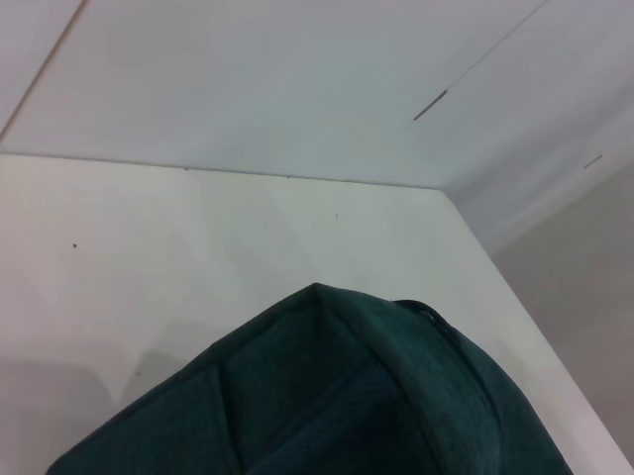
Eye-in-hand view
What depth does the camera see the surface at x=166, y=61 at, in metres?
0.363 metres.
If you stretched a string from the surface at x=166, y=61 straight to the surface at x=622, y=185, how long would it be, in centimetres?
129.2 centimetres.
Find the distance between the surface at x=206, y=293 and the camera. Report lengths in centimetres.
42.2 centimetres.
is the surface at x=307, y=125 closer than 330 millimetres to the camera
No.
